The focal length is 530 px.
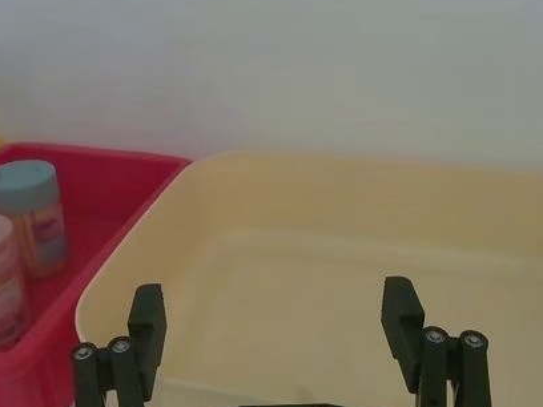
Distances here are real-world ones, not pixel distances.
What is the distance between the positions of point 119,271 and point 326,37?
23.4cm

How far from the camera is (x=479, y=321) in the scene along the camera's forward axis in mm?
374

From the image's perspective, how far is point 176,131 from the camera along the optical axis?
46.0 centimetres

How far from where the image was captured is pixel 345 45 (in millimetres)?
402

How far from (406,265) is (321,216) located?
7.9cm

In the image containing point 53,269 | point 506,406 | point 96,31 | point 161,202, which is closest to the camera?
point 506,406

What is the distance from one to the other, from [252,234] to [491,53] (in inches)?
9.27

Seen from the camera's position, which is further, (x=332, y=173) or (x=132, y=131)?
(x=132, y=131)

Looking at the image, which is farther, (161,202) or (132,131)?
(132,131)

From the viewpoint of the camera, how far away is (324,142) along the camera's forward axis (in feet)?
1.445

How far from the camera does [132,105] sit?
457mm

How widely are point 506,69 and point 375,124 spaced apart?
0.336ft

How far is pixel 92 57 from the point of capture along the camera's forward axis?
0.444 metres

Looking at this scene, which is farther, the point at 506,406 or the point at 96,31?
the point at 96,31

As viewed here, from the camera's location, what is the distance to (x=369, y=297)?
39.5 cm

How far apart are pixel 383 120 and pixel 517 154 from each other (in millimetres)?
106

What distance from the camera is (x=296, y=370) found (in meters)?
0.332

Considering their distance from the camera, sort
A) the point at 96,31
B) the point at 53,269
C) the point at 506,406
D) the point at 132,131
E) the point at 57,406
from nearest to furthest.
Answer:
the point at 57,406 < the point at 506,406 < the point at 53,269 < the point at 96,31 < the point at 132,131

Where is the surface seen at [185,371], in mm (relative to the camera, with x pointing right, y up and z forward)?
(-54, -105, 329)

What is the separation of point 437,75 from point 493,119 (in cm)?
5.6

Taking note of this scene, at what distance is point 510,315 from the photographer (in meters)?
0.378

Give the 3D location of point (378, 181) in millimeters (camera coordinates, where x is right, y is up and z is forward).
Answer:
(85, 18, 425)

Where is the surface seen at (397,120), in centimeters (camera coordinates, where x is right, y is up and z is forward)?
(10.0, 6.7, 42.0)
